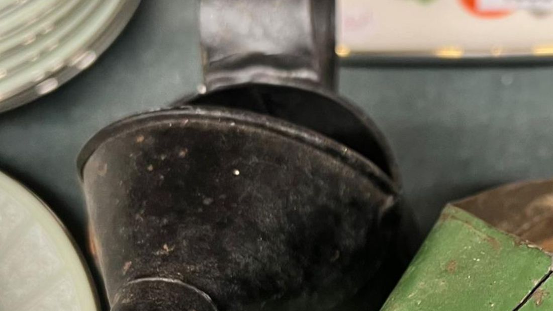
Guess how far the metal pouring lip located at (246, 121) is from the lens. [centimeters] -> 35.2 centimetres from the camera.
Determine whether the surface at (316, 53) or the surface at (247, 292) is closer to the camera. -> The surface at (247, 292) is in front.
Has the surface at (227, 296) got more than 77 centimetres of space between it and the camera? (yes/no) -> No.
Work out how far the surface at (207, 174) is from the camera's viewpoint. [centimeters] -> The depth is 35.0 centimetres.
Can you estimate how far the metal pouring lip located at (246, 121) is from the surface at (207, 174)? [centimeters] -> That's roughly 1.7 centimetres.
